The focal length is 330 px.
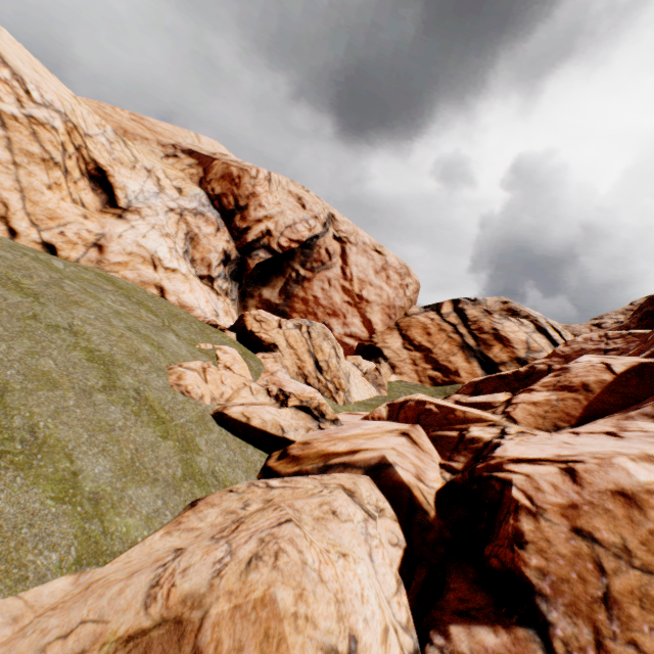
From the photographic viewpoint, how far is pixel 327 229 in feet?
115

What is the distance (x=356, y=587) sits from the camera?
5.08 meters

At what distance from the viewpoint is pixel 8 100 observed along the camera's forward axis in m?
16.3

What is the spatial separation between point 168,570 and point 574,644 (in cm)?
629

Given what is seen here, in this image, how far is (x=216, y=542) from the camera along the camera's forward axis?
219 inches

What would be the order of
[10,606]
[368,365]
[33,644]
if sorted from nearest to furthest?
[33,644], [10,606], [368,365]

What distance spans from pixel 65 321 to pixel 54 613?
9118 mm

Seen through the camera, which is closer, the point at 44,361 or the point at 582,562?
the point at 582,562

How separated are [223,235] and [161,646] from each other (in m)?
28.3

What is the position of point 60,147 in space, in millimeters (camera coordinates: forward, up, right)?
(18344, 10060, -14933)

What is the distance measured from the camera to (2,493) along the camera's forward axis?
19.7ft

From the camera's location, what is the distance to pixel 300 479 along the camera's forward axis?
9023 millimetres

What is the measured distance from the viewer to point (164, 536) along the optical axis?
6.68m

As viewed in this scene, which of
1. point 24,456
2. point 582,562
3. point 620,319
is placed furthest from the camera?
point 620,319

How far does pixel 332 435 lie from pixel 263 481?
422 centimetres

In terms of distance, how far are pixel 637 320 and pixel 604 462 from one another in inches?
1614

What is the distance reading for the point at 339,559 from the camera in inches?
224

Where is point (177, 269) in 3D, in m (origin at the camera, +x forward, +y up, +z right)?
(23.92, 4.22, -10.95)

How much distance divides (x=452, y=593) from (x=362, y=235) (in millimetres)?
35803

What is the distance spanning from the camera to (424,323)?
3706 cm

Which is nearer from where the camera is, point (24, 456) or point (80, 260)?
point (24, 456)

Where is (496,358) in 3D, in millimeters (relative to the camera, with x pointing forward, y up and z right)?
(31812, -3032, 16453)

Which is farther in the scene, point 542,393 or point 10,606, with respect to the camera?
point 542,393
